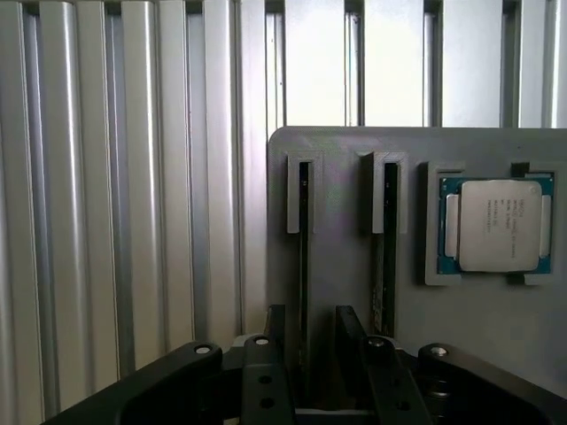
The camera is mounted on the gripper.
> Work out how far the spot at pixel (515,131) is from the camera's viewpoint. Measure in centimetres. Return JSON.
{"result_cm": 17.0}
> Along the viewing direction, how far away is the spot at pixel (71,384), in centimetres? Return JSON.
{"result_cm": 18.1}
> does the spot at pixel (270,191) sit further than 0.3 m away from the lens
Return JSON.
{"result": false}
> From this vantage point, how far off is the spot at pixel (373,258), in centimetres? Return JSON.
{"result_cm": 17.1}
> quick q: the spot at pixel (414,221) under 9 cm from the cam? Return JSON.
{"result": false}
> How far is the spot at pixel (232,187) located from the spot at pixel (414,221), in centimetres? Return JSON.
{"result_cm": 9.2}
